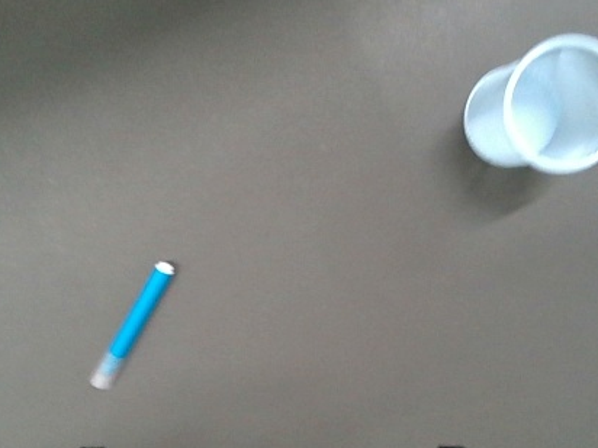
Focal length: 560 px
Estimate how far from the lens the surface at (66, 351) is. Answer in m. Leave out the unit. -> 0.512
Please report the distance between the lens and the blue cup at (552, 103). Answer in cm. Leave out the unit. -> 47.8
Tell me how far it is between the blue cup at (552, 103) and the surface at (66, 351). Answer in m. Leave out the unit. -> 0.483
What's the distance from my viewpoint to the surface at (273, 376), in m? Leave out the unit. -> 0.513
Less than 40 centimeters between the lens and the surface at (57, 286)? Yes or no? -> no
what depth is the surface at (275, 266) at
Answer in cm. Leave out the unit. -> 50.5
